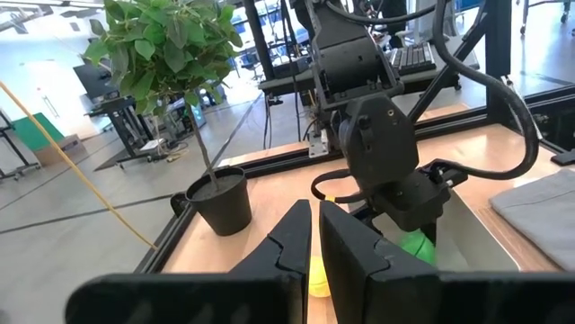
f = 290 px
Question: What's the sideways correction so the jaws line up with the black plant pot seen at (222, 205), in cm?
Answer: Left: 13.2cm.

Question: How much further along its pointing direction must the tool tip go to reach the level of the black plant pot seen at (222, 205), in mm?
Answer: About 368mm.

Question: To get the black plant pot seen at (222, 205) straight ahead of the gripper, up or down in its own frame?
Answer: Down.

